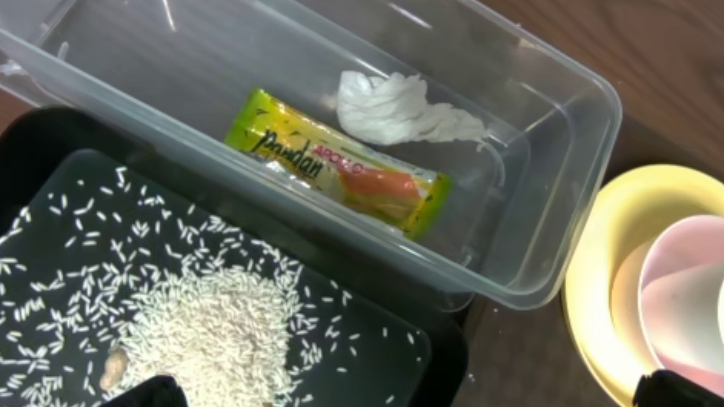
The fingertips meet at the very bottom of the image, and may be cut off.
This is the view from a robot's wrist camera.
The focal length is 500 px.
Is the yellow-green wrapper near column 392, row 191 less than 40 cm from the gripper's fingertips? Yes
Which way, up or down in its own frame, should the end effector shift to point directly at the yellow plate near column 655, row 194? Down
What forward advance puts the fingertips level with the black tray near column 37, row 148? 19.2 cm
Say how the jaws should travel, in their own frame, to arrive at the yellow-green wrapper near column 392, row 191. Left 1.0 cm, then down 4.6 cm, then forward 21.6 cm
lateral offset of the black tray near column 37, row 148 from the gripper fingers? Left 20.4 cm
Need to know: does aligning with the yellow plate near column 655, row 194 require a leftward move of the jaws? No
